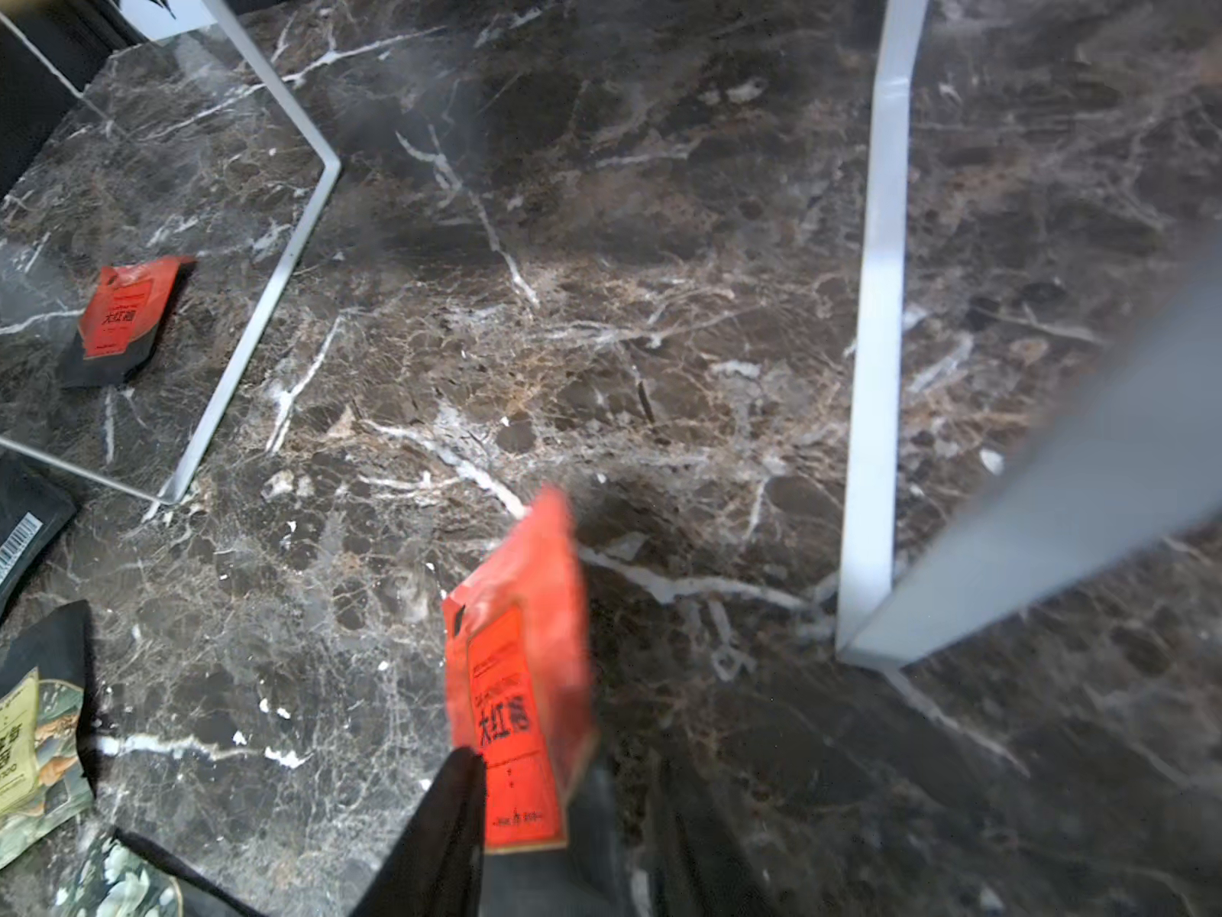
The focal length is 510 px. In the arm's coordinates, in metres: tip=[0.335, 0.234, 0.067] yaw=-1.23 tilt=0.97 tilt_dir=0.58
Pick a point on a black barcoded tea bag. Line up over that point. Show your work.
Black barcoded tea bag: at (13, 513)
Where the gripper would land: (625, 760)
Offset right in the image: about -0.320 m
Offset up in the image: about 0.103 m
Image right, in the arm's axes = (cos(yaw), sin(yaw)) = (cos(-1.23), sin(-1.23)) = (0.334, -0.942)
Image up, in the arm's axes = (-sin(yaw), cos(yaw)) = (0.942, 0.334)
Move = offset right * image right + offset up * image up = -0.320 * (0.334, -0.942) + 0.103 * (0.942, 0.334) = (-0.010, 0.336) m
Target = tip + move = (0.335, 0.234) + (-0.010, 0.336) = (0.325, 0.570) m
Distance to move = sqrt((-0.010)^2 + 0.336^2) = 0.336 m
Lined up before the move (within 0.02 m)? 0.336 >= 0.02, so no
